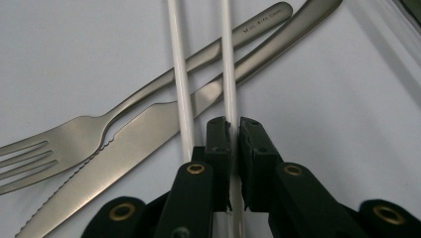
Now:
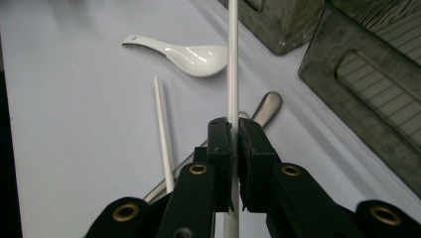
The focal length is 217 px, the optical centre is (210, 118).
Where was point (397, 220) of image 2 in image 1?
on the gripper
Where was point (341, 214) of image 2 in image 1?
on the gripper
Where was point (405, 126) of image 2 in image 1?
out of view
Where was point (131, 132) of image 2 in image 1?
[126, 9]
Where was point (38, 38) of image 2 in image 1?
out of view
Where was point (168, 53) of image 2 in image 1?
out of view
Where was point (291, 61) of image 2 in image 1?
out of view
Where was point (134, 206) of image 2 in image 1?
on the gripper
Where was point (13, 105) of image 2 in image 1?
out of view
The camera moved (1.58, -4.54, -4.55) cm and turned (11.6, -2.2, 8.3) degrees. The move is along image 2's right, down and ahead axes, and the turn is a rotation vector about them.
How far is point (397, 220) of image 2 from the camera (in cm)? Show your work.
Match in image 1: it moves with the camera, so can't triangulate
Depth ~ 5.2 cm
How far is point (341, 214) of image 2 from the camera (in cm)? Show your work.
Match in image 1: it moves with the camera, so can't triangulate
Depth ~ 5.1 cm
